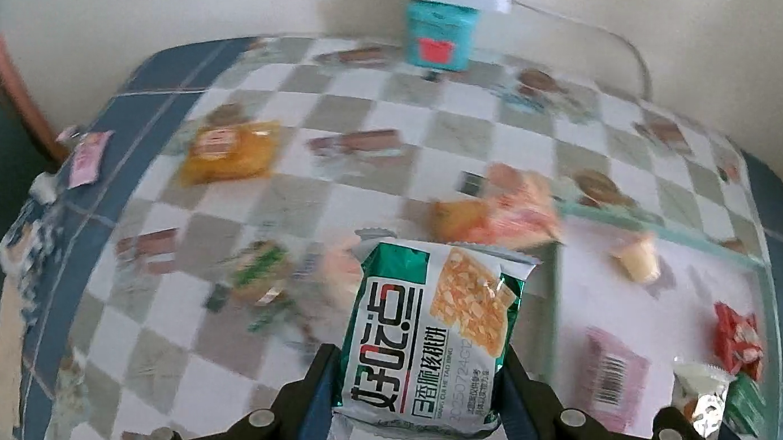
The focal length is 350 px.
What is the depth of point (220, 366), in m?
0.23
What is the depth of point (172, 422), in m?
0.21
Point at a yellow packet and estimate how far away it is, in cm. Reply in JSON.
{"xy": [230, 151], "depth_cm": 27.5}
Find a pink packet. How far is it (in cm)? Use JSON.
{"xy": [613, 375], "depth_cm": 19.7}
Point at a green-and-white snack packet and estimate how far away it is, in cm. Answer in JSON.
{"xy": [435, 312], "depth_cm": 10.6}
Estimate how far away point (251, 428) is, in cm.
7.1
